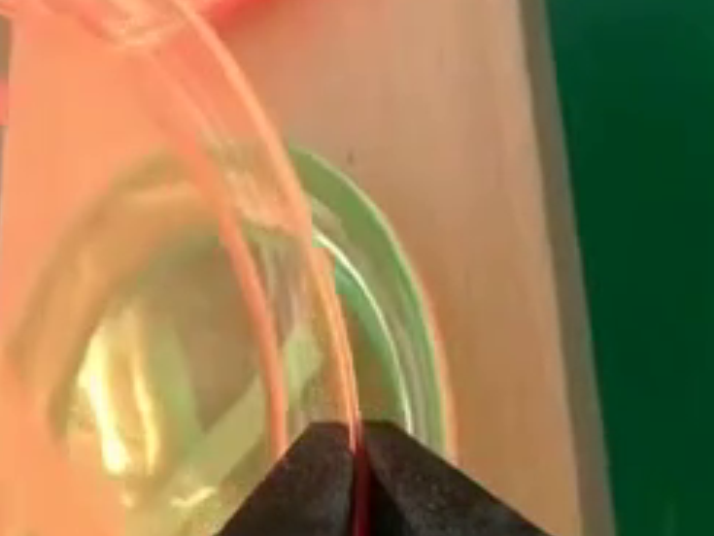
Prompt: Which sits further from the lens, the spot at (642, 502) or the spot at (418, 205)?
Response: The farther one is the spot at (642, 502).

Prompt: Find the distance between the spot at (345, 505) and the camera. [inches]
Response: Close to 3 inches.

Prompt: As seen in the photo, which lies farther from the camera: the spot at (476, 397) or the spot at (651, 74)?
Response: The spot at (651, 74) is deeper.

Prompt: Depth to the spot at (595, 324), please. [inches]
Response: Looks like 13 inches.

